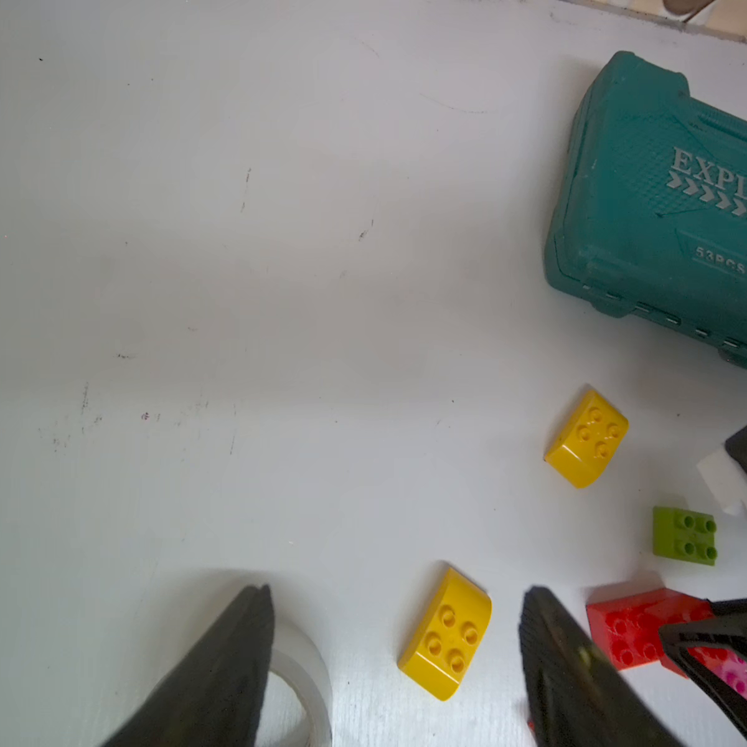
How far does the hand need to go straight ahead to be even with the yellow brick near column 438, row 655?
8.4cm.
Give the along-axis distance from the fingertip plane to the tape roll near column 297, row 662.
6.4cm.
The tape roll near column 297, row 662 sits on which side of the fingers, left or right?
Left.
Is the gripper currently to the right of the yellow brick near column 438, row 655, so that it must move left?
Nope.
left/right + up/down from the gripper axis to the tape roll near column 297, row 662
5.1cm to the left, 13.0cm down.
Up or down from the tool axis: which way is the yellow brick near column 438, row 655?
Down.
